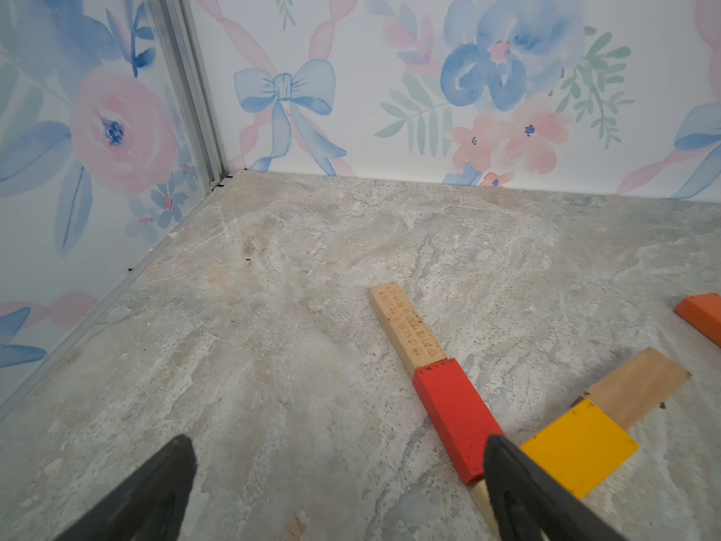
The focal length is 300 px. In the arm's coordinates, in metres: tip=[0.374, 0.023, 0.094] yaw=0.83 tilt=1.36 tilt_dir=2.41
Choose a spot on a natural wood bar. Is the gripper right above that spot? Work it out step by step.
Natural wood bar: pixel (405, 327)
Going straight down, the gripper lands at: (344, 528)
Gap right in the picture: about 0.046 m
Gap up in the picture: about 0.104 m
Picture right, in the arm's axes = (cos(yaw), sin(yaw)) = (cos(0.83), sin(0.83)) = (0.675, 0.738)
Picture up, in the arm's axes = (-sin(yaw), cos(yaw)) = (-0.738, 0.675)
Move = gap right * picture right + gap up * picture up = 0.046 * (0.675, 0.738) + 0.104 * (-0.738, 0.675) = (-0.046, 0.104) m
Goal = tip + move = (0.374, 0.023) + (-0.046, 0.104) = (0.328, 0.127) m
Distance to move = sqrt((-0.046)^2 + 0.104^2) = 0.114 m
Lined up (within 0.02 m)? 0.114 >= 0.02, so no
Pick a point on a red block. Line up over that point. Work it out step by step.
Red block: pixel (453, 412)
Going straight down, the gripper lands at: (344, 528)
Gap right in the picture: about 0.062 m
Gap up in the picture: about 0.046 m
Picture right, in the arm's axes = (cos(yaw), sin(yaw)) = (cos(0.83), sin(0.83)) = (0.675, 0.738)
Picture up, in the arm's axes = (-sin(yaw), cos(yaw)) = (-0.738, 0.675)
Move = gap right * picture right + gap up * picture up = 0.062 * (0.675, 0.738) + 0.046 * (-0.738, 0.675) = (0.008, 0.077) m
Goal = tip + move = (0.374, 0.023) + (0.008, 0.077) = (0.382, 0.100) m
Distance to move = sqrt(0.008^2 + 0.077^2) = 0.077 m
Lined up to begin with (within 0.02 m)? 0.077 >= 0.02, so no
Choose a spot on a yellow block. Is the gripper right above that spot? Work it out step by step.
Yellow block: pixel (579, 445)
Going straight down, the gripper lands at: (344, 528)
Gap right in the picture: about 0.125 m
Gap up in the picture: about 0.029 m
Picture right, in the arm's axes = (cos(yaw), sin(yaw)) = (cos(0.83), sin(0.83)) = (0.675, 0.738)
Picture up, in the arm's axes = (-sin(yaw), cos(yaw)) = (-0.738, 0.675)
Move = gap right * picture right + gap up * picture up = 0.125 * (0.675, 0.738) + 0.029 * (-0.738, 0.675) = (0.063, 0.112) m
Goal = tip + move = (0.374, 0.023) + (0.063, 0.112) = (0.437, 0.135) m
Distance to move = sqrt(0.063^2 + 0.112^2) = 0.129 m
Lined up (within 0.02 m)? 0.129 >= 0.02, so no
